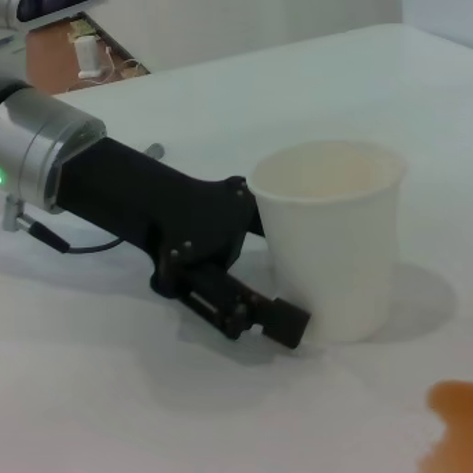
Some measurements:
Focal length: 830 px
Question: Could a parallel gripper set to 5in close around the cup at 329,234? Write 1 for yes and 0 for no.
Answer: 1

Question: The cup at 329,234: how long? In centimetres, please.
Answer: 9.7cm

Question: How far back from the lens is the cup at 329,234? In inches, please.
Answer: 14.1in

